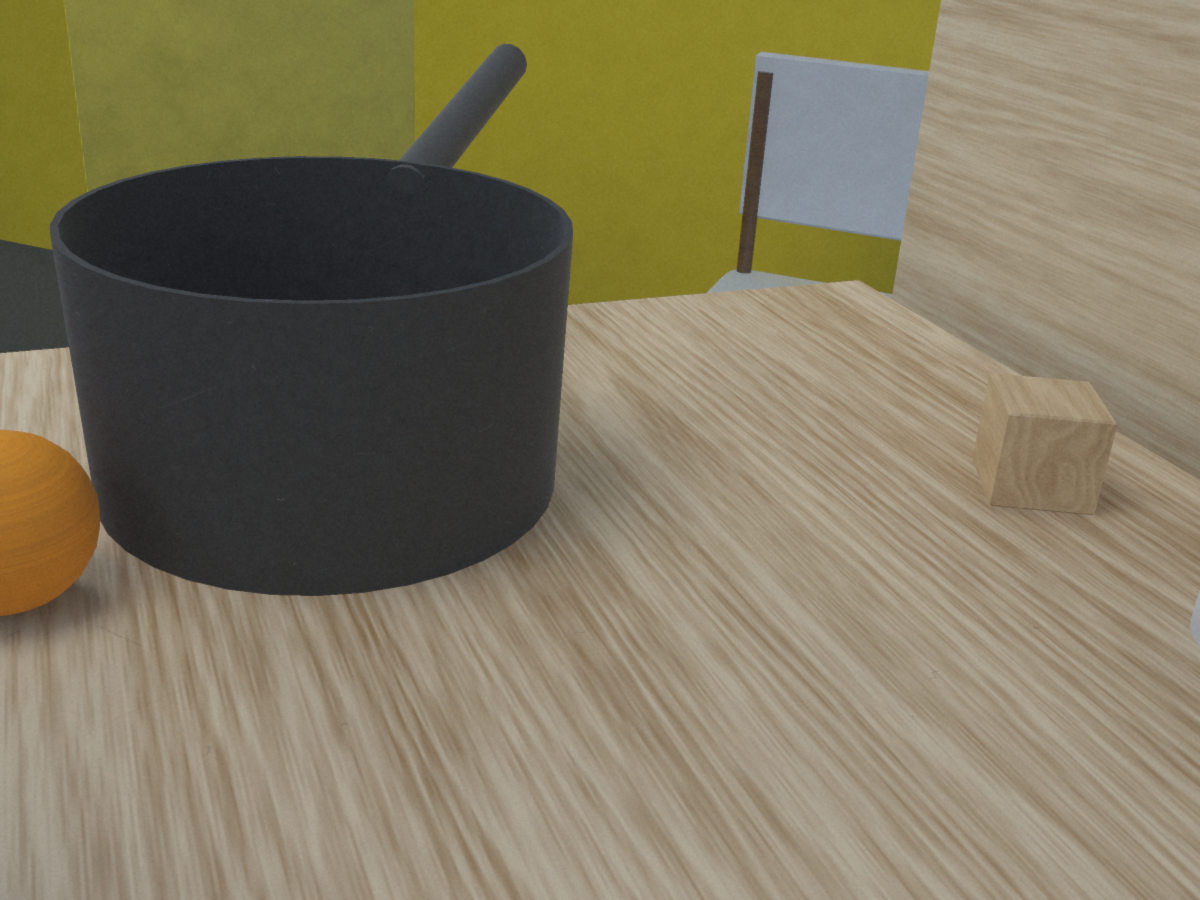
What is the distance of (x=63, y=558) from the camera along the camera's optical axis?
0.433m

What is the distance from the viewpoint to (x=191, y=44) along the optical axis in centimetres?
178.4

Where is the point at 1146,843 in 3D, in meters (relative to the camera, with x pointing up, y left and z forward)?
(-0.116, -0.162, 0.378)

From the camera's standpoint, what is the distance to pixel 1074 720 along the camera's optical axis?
1.411 ft

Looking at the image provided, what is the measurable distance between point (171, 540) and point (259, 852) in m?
0.154

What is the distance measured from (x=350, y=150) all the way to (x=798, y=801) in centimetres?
170.0

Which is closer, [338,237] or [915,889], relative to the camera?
[915,889]

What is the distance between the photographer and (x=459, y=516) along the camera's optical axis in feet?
1.580

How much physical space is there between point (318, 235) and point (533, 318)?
17.8 centimetres

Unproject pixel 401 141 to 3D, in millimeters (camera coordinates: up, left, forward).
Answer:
(472, 303, 1956)

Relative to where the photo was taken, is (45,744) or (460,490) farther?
(460,490)

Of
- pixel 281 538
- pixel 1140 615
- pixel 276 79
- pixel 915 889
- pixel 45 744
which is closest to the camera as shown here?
pixel 915 889

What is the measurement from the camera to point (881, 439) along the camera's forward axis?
62.2cm

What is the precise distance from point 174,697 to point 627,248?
8.735 feet

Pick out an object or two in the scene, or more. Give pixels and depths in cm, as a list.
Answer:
- block (1043, 444): 55.0 cm

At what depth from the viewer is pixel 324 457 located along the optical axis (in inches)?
17.55

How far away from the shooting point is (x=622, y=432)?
0.613 m

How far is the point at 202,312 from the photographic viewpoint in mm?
421
